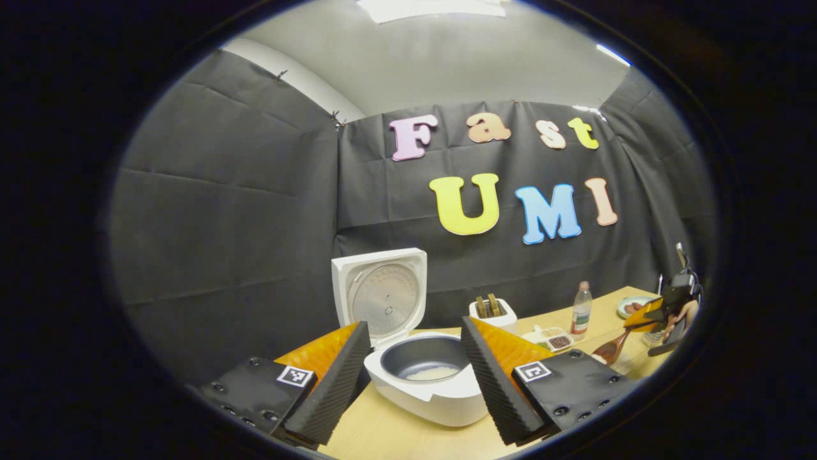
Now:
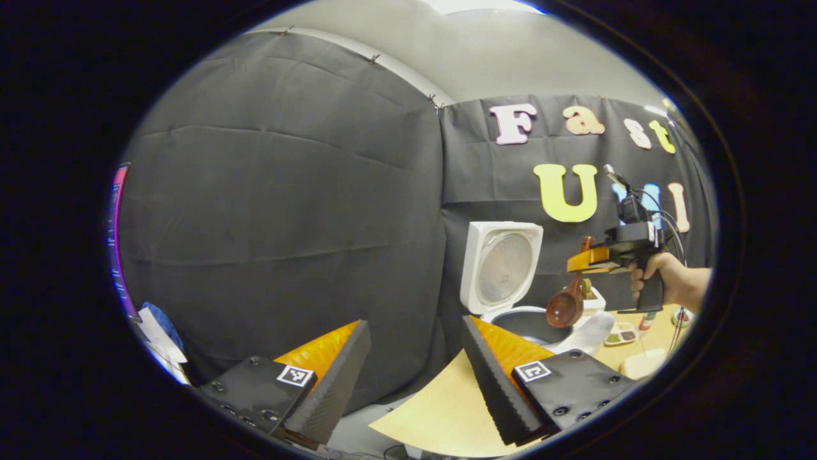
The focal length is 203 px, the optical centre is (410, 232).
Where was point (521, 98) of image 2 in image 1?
[424, 109]
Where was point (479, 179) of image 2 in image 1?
[372, 200]
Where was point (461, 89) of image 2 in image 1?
[372, 105]
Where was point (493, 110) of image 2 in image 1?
[392, 124]
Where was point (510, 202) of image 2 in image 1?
[406, 221]
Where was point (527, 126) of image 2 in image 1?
[426, 139]
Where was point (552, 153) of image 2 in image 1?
[450, 165]
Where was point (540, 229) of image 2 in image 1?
[422, 253]
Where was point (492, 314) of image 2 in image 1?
[384, 345]
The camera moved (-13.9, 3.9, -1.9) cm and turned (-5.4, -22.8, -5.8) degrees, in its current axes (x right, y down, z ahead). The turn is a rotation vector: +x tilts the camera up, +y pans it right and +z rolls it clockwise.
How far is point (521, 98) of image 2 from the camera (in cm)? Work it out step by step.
Match in image 1: (424, 109)
Lens distortion: too large to triangulate
Depth by eye ≈ 90.5 cm
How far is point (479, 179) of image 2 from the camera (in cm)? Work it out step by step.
Match in image 1: (372, 200)
Lens distortion: too large to triangulate
Depth by eye ≈ 107.5 cm
